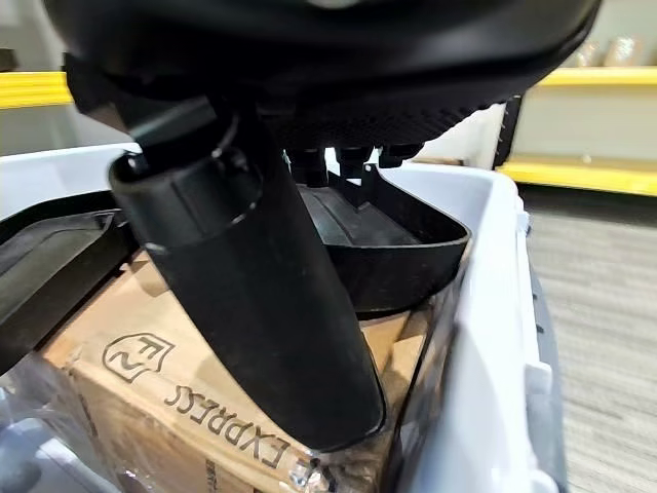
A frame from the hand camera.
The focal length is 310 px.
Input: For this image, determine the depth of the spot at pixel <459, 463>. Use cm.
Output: 9.0 cm
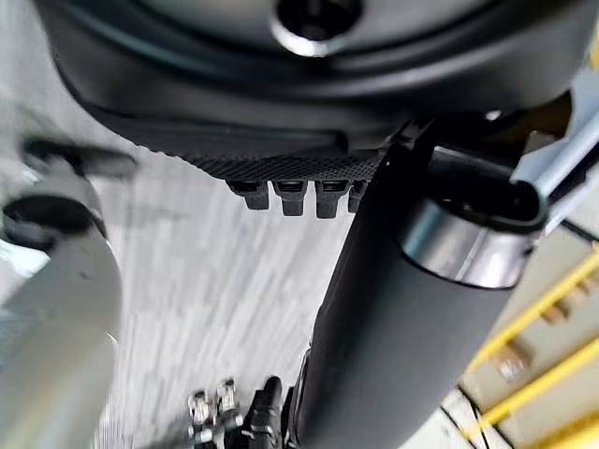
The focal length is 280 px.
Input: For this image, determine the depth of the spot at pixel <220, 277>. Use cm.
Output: 99.5 cm
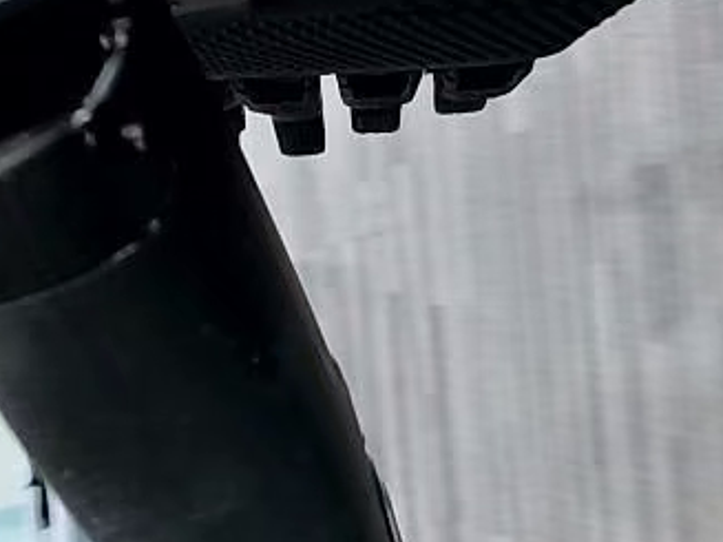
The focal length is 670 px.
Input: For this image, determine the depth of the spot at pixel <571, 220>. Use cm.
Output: 80.5 cm
